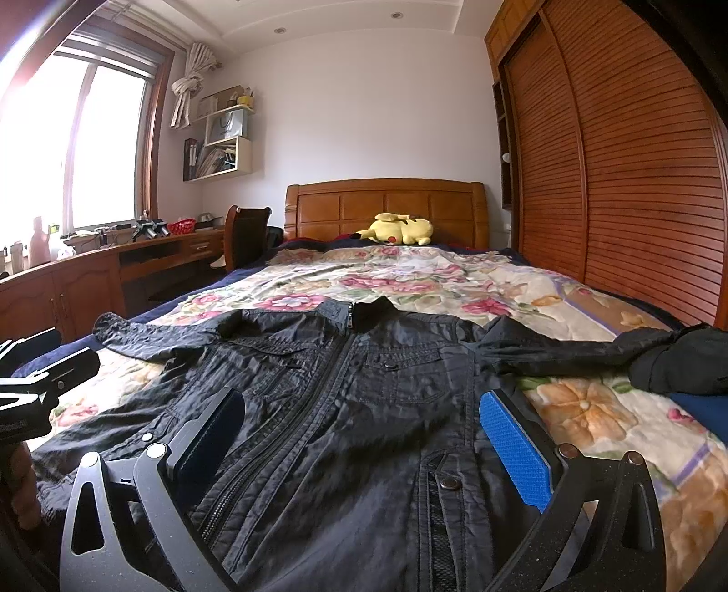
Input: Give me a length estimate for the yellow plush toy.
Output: 37.4cm
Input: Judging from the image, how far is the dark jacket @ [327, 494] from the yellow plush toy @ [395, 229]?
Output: 158.8cm
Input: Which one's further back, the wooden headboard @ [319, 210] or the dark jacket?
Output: the wooden headboard
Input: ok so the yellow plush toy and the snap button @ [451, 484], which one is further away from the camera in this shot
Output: the yellow plush toy
